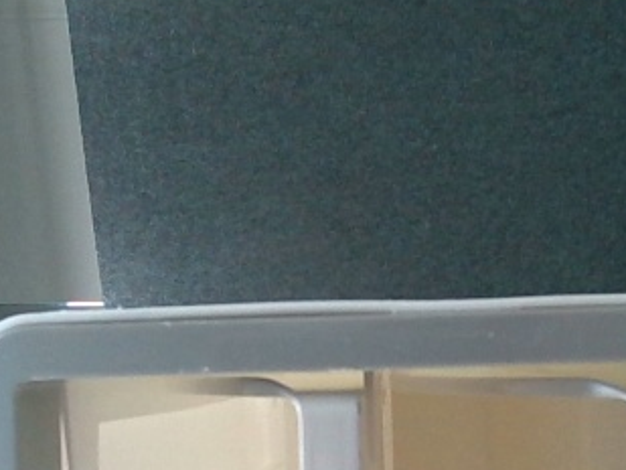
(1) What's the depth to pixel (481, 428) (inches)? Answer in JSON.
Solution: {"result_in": 8.3}
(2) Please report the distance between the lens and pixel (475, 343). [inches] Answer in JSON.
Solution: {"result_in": 5.6}
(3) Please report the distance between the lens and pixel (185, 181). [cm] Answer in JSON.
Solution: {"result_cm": 265.6}
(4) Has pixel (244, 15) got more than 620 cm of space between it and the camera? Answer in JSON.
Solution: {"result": false}
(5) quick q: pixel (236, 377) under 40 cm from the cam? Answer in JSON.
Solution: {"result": true}
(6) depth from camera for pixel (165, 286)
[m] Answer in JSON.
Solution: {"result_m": 2.747}
